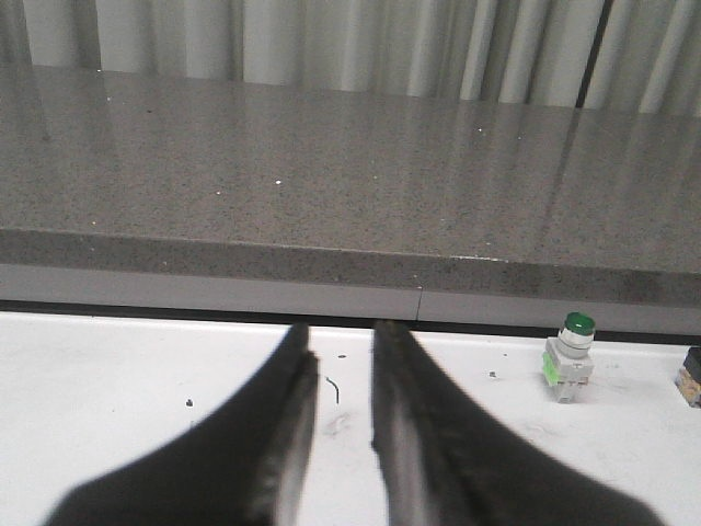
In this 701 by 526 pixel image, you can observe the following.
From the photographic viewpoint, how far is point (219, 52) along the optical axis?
1.06 m

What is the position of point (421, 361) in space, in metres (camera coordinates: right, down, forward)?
(0.013, 0.023, 0.100)

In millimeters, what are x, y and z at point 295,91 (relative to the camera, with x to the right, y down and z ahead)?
(-109, -284, 1040)

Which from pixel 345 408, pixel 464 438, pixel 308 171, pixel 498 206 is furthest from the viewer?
pixel 308 171

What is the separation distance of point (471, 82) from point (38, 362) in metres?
0.89

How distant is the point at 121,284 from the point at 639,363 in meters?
0.53

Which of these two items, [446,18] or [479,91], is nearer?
[446,18]

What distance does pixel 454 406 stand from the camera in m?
0.08

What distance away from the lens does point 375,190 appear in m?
0.65

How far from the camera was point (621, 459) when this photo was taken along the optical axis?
1.434ft

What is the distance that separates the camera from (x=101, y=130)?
0.75 metres

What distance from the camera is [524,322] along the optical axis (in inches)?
21.94

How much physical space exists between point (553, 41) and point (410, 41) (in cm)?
27.9

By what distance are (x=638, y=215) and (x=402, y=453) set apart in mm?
639

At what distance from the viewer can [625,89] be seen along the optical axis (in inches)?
42.76

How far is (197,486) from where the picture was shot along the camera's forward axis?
0.198ft

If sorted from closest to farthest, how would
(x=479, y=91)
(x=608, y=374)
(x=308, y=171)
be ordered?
1. (x=608, y=374)
2. (x=308, y=171)
3. (x=479, y=91)

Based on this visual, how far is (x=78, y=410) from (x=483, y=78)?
0.94 meters

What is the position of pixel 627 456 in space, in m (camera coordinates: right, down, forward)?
(0.224, 0.177, 0.441)

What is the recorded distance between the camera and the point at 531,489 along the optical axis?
6.2cm

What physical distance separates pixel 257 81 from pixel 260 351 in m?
0.70

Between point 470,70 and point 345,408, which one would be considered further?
point 470,70

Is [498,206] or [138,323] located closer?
[138,323]
